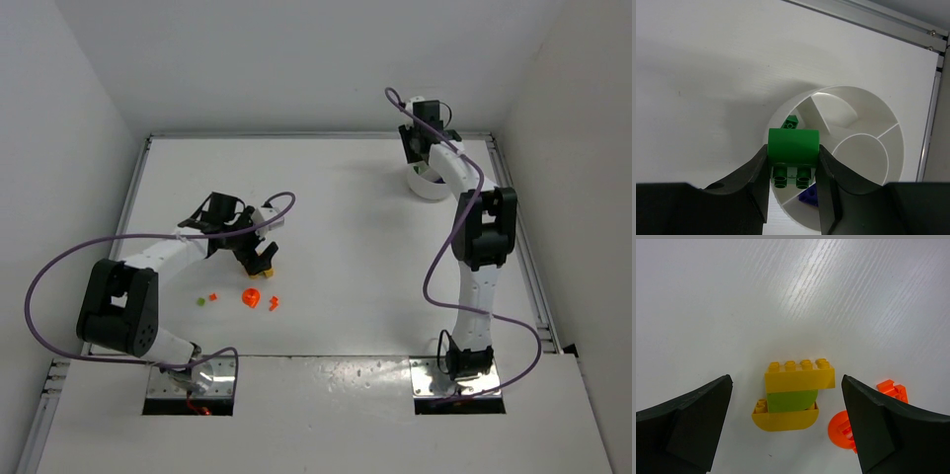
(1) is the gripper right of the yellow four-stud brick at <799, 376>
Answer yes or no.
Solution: No.
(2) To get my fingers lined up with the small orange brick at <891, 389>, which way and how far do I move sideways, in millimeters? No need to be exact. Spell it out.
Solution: Right: one hundred ten millimetres.
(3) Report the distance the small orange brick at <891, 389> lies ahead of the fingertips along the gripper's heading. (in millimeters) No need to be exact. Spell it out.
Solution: Twenty-one millimetres.
